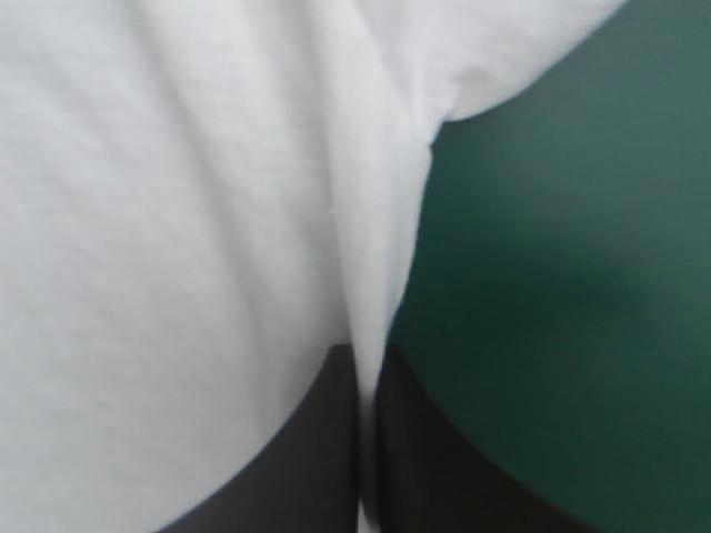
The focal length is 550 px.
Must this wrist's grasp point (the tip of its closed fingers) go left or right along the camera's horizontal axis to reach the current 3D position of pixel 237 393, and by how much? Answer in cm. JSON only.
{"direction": "left", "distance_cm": 3.2}

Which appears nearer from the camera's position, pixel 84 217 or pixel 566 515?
pixel 566 515

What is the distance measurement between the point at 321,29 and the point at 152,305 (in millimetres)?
79

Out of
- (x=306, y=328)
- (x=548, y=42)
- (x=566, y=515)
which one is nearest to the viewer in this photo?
(x=566, y=515)

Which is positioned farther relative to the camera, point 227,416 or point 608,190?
point 227,416

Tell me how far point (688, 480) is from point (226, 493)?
124mm

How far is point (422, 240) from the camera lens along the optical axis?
127 mm

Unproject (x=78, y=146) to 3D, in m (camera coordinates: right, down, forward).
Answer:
(-0.064, -0.022, 0.128)

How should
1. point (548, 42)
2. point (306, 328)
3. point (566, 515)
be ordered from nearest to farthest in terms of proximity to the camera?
point (566, 515) < point (548, 42) < point (306, 328)

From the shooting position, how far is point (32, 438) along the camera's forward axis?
154 millimetres

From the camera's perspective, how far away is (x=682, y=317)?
125 millimetres

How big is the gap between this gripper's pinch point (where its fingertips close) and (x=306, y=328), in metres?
0.020

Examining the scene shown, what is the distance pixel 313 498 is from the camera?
0.066 m

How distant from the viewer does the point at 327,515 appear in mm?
63

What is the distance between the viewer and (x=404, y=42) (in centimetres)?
10.9

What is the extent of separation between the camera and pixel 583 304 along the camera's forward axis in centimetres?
12.7

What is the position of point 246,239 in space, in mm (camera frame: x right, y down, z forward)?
(-25, 0, 127)

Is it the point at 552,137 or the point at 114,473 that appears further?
the point at 114,473

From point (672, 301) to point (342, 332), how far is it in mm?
75

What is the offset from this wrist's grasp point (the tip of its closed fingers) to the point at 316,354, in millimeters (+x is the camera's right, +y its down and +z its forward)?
(-11, -4, 11)

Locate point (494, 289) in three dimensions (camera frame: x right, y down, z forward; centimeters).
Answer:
(3.3, 1.1, 12.8)

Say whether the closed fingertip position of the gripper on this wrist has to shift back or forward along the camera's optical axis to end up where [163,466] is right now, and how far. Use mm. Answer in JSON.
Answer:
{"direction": "forward", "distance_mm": 30}

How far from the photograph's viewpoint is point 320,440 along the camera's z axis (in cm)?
8.1

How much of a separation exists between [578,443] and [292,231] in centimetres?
8.8

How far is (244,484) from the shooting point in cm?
7.0

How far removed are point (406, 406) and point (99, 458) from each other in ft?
0.350

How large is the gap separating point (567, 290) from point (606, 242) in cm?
1.4
